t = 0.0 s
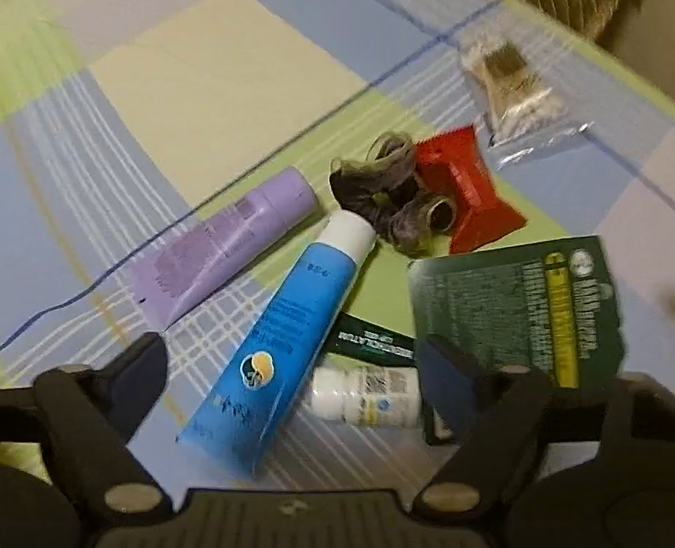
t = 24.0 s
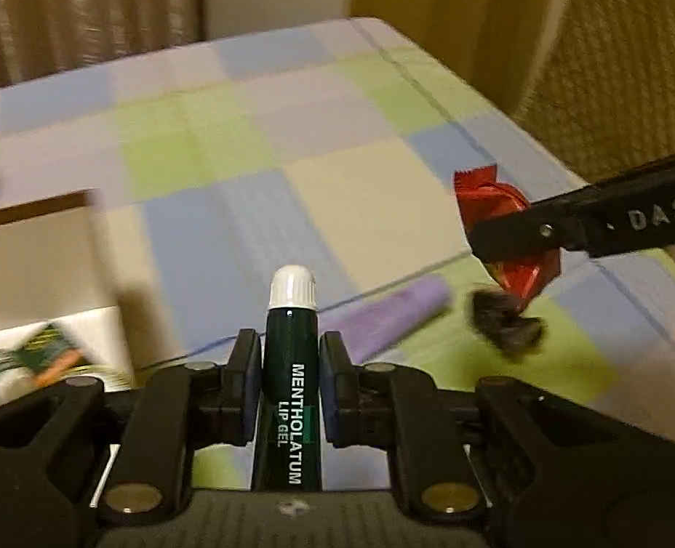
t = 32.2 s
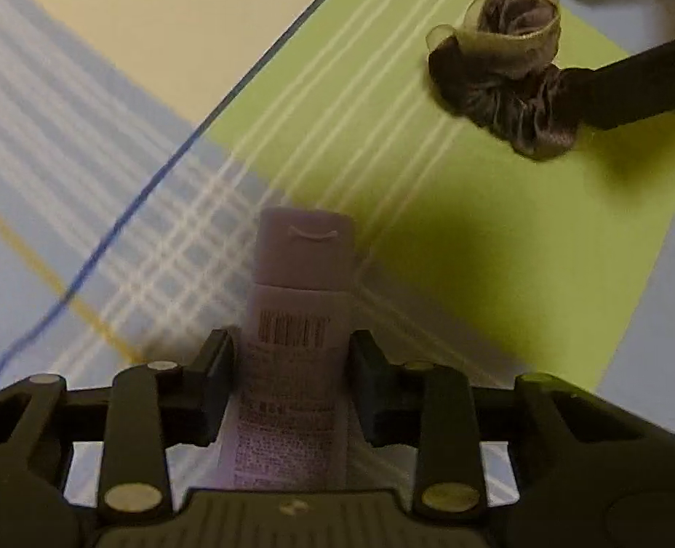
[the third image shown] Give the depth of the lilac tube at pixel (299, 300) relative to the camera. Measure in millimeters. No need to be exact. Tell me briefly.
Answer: Close to 141 mm.
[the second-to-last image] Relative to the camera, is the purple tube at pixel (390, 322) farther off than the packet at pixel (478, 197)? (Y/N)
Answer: Y
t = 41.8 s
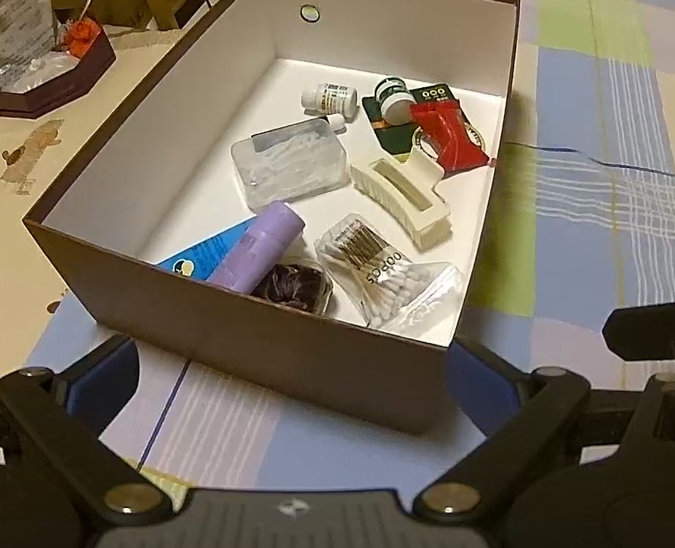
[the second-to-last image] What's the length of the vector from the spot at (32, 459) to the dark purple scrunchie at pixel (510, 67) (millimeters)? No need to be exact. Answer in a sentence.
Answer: They're about 161 mm apart.
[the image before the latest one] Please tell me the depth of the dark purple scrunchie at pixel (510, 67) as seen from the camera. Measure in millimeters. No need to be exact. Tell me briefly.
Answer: About 155 mm.
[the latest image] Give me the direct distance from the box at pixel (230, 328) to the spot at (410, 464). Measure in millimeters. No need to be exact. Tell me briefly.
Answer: Just about 133 mm.
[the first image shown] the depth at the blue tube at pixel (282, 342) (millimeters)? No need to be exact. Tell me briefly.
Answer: Looks like 247 mm.
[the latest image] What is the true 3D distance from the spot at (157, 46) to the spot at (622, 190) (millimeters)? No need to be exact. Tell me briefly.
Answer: approx 952 mm
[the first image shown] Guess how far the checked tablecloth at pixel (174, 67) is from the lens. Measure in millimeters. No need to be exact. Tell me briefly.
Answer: Depth: 357 mm.
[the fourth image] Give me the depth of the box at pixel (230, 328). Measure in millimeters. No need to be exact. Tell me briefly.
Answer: Somewhere near 277 mm.
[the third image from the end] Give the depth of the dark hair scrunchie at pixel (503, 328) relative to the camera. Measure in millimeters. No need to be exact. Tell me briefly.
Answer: Maybe 391 mm.
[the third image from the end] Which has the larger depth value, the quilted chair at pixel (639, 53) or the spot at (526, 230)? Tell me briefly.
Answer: Probably the quilted chair at pixel (639, 53).
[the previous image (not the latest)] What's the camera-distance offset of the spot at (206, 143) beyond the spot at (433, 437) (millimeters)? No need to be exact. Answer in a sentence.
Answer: The spot at (206, 143) is 100 mm farther back.
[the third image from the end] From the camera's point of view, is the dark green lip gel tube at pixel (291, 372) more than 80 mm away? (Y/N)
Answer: Y
